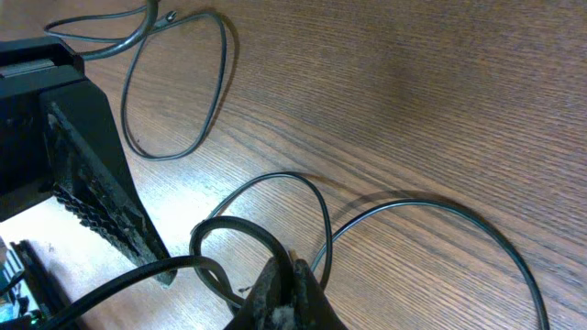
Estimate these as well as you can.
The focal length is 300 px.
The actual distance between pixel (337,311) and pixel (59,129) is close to 183 mm.
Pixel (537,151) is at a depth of 143 mm.
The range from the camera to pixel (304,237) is 213 mm.
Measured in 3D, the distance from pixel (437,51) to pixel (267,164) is 137 mm.
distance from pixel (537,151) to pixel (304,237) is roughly 142 mm
